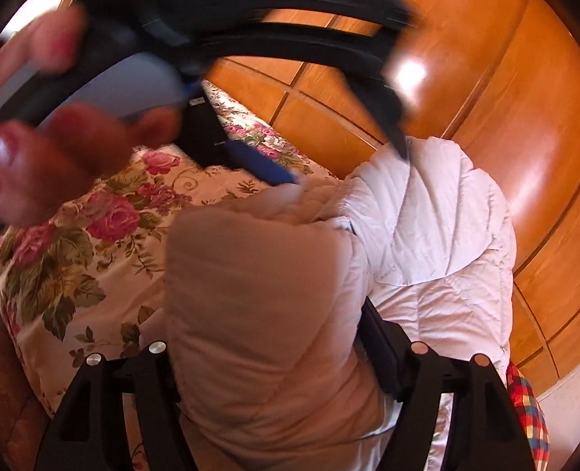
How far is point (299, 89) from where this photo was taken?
0.54 m

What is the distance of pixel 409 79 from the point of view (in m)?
0.42

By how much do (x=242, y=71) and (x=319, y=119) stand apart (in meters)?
0.29

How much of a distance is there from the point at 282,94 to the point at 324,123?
0.15 meters

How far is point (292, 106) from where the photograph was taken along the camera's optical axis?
0.57 meters

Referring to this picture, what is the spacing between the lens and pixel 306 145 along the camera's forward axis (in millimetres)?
592

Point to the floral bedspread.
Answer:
[104, 253]

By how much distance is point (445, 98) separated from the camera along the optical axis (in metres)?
0.40

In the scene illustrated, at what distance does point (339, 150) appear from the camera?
0.56 m

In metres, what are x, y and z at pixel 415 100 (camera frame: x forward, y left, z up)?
(0.433, -0.298, 0.321)

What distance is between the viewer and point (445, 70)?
36.6cm

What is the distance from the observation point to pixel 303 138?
588 millimetres

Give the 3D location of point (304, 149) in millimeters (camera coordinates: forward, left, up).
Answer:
(596, -40, 228)

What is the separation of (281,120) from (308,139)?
0.10m

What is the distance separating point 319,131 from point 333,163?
0.301 feet
